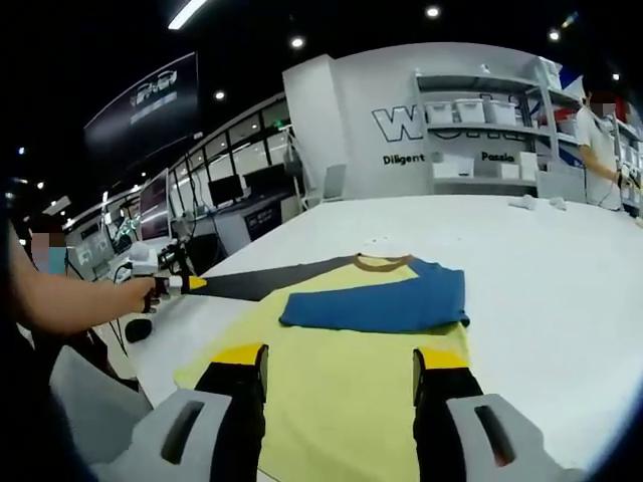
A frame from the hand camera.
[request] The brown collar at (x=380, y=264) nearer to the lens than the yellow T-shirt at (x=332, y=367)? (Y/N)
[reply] N
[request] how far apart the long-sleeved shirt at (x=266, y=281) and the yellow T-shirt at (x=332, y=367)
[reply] Just about 11.3 inches.
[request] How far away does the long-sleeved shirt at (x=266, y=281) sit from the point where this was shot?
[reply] 18.2 inches or so.
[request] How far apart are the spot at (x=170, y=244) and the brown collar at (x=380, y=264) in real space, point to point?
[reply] My estimate is 24.7 inches.
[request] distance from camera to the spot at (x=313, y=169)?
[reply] About 102.0 inches from the camera.
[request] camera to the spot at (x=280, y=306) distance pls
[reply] Around 14.1 inches.
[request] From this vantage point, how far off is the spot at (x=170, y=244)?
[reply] Its depth is about 20.9 inches.
